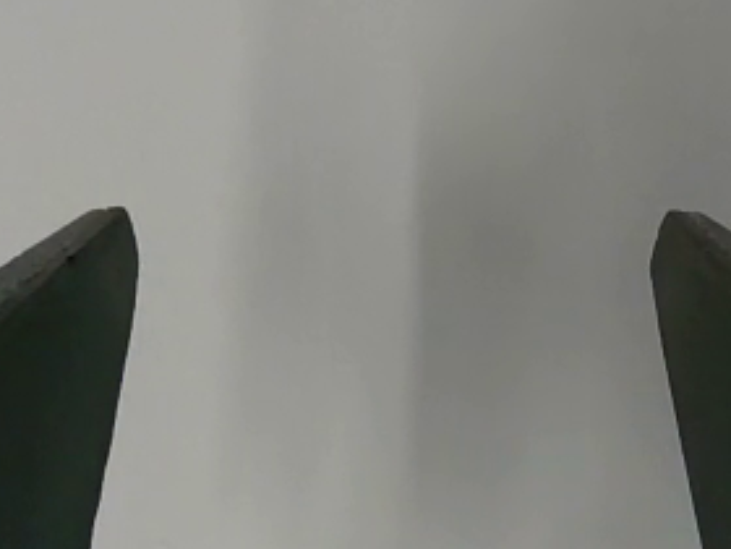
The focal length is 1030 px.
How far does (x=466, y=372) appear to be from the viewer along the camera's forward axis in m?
0.226

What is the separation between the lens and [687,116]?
0.699ft

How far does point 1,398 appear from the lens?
10.0 centimetres

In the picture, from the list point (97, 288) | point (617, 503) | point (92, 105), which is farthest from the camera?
point (92, 105)

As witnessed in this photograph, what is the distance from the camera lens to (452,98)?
0.778ft

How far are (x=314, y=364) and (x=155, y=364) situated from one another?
1.82 inches

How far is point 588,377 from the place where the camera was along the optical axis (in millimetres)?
214

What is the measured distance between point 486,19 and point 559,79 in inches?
0.94

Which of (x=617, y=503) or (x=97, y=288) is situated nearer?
(x=97, y=288)

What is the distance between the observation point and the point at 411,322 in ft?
0.767

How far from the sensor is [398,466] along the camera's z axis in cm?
23.0

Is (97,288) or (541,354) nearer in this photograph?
(97,288)

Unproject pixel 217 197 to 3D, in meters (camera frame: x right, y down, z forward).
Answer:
(-0.038, -0.020, 0.262)

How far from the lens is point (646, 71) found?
0.716ft

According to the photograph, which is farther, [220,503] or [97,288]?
[220,503]

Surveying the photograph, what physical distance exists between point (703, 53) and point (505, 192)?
0.051 meters

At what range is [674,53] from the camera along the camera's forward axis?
216mm

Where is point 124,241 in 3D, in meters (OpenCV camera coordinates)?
(-0.033, -0.004, 0.140)

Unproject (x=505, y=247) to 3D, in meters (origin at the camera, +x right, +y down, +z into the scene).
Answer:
(0.031, -0.006, 0.227)

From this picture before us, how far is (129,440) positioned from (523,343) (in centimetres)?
10.7

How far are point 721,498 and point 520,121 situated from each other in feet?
0.407

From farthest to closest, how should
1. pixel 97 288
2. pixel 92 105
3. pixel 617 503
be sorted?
pixel 92 105 → pixel 617 503 → pixel 97 288

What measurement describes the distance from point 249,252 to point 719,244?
0.148 metres
